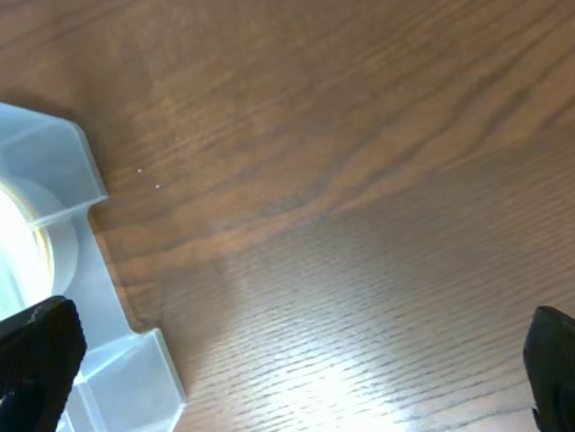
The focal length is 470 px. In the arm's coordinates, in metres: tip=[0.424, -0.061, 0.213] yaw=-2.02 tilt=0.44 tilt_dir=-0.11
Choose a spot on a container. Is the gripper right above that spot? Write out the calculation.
Container: at (12, 144)
Spot straight below the gripper: (349, 218)
Offset right in the picture ≈ -0.211 m
Offset up in the picture ≈ 0.047 m
Picture right, in the arm's axes = (cos(yaw), sin(yaw)) = (cos(-2.02), sin(-2.02)) = (-0.434, -0.901)
Picture up, in the arm's axes = (-sin(yaw), cos(yaw)) = (0.901, -0.434)
Move = offset right * picture right + offset up * picture up = -0.211 * (-0.434, -0.901) + 0.047 * (0.901, -0.434) = (0.134, 0.170) m
New position = tip + move = (0.424, -0.061) + (0.134, 0.170) = (0.558, 0.109) m
Length of the move = sqrt(0.134^2 + 0.170^2) = 0.216 m
Lined up (within 0.02 m)? 0.216 >= 0.02, so no
